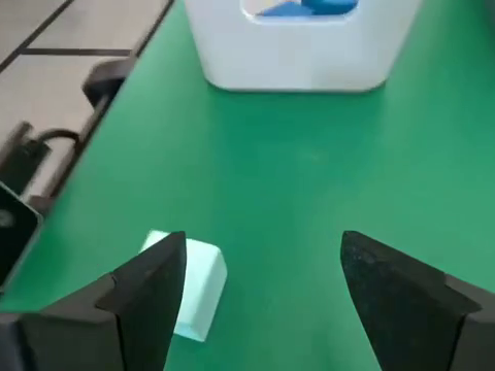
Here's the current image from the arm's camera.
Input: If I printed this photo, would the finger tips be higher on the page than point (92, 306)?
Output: yes
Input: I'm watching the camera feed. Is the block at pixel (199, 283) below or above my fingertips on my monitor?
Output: below
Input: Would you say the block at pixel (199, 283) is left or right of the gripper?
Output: left
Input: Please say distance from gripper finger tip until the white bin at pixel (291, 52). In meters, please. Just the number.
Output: 0.122
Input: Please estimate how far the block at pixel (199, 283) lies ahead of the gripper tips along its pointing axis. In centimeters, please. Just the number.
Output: 1.3
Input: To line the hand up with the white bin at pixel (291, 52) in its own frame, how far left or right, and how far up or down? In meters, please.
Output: right by 0.023, then up by 0.062
